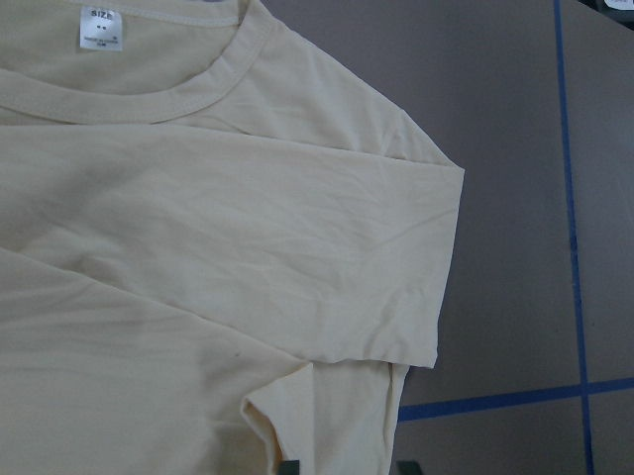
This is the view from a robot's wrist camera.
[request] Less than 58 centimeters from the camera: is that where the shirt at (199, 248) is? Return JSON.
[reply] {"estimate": true}
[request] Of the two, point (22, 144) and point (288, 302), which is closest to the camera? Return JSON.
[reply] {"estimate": "point (22, 144)"}
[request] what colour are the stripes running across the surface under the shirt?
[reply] the stripes are blue.
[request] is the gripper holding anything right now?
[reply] no, it looks open
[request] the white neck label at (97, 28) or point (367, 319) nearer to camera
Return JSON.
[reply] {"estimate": "white neck label at (97, 28)"}
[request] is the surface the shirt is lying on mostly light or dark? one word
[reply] dark
